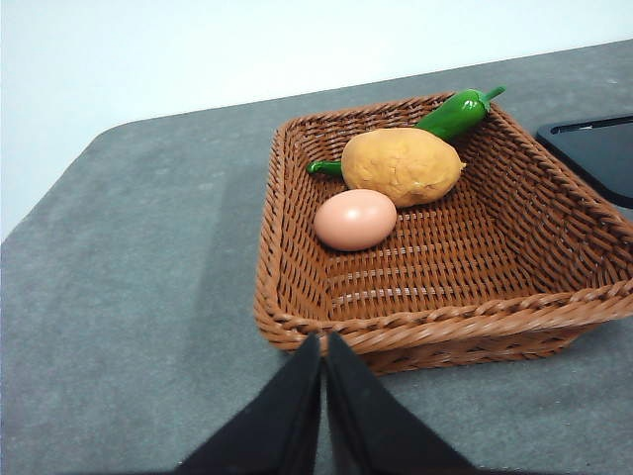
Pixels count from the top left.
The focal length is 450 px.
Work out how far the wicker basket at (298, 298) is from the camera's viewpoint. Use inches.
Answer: Its depth is about 10.1 inches.
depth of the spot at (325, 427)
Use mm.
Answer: About 230 millimetres from the camera.
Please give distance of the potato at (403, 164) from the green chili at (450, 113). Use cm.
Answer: Estimated: 8.6 centimetres.
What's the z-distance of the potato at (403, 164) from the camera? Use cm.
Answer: 33.3 centimetres.
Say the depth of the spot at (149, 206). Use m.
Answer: Roughly 0.459 metres.
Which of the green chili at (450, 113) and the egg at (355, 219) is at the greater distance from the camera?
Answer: I'd go with the green chili.
